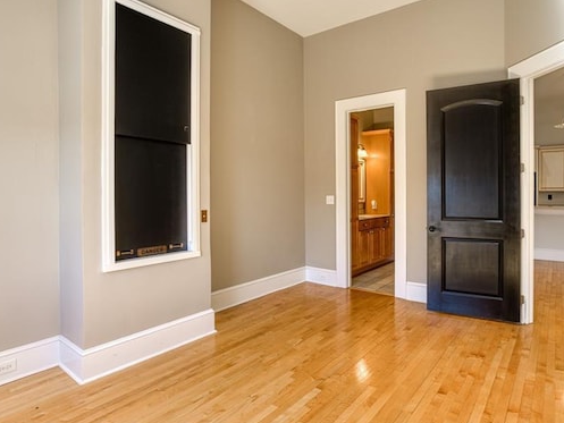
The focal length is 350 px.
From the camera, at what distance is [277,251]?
449 cm

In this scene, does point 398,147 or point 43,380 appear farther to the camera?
point 398,147

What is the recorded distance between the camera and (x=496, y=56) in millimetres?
3281

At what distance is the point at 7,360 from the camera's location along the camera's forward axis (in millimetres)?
2515

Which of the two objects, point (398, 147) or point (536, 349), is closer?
point (536, 349)

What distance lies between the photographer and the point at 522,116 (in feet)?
9.93

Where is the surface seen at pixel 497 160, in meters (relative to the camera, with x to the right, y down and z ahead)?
(2.07, -0.49, 3.14)

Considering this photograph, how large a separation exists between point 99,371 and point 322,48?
14.1 feet

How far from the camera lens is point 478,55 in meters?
3.39

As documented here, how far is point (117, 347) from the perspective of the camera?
2.60 m

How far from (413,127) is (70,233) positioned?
3420 millimetres

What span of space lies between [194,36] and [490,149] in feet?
9.51

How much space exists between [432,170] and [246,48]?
251 centimetres

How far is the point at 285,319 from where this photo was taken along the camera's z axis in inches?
138

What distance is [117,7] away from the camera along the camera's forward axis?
2.50 meters

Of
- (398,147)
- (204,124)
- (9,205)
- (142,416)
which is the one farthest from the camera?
(398,147)

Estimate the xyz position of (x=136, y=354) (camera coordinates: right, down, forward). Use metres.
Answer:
(-1.06, 1.05, 2.71)

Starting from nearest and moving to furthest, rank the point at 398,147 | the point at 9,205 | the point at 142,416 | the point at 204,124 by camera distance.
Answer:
the point at 142,416 < the point at 9,205 < the point at 204,124 < the point at 398,147

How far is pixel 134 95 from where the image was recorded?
2.63m

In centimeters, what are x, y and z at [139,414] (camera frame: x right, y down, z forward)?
(-80, 115, 209)

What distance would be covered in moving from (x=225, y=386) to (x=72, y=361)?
110 centimetres

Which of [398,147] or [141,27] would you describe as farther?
[398,147]

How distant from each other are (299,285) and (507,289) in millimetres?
2497
